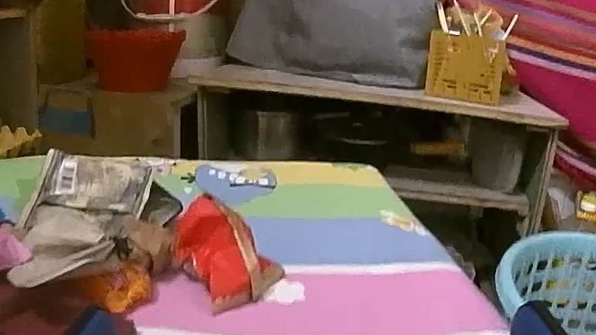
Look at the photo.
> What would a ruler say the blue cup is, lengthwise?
no blue cup in this image
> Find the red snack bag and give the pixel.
[219, 249]
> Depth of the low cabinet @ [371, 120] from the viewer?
about 1.073 meters
